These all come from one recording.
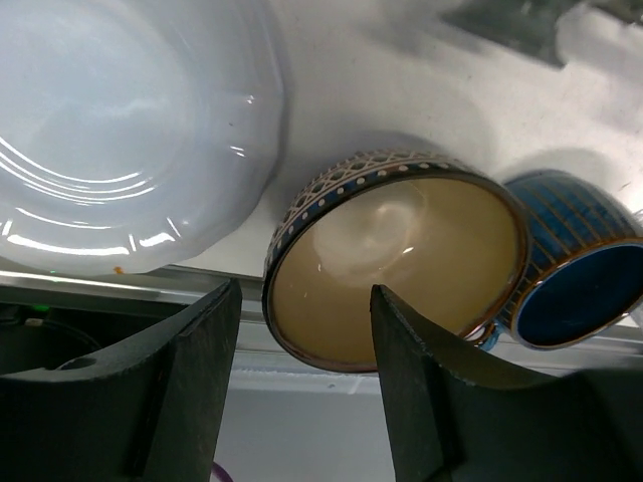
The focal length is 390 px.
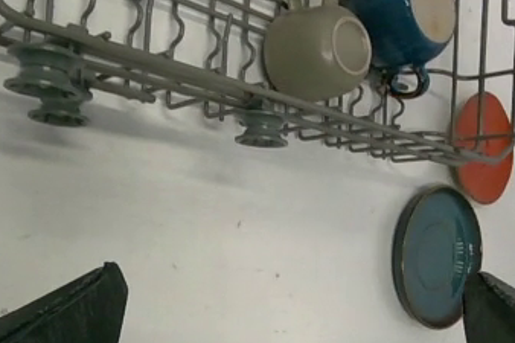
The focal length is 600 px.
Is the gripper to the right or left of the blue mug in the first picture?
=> left
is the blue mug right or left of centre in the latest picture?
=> right
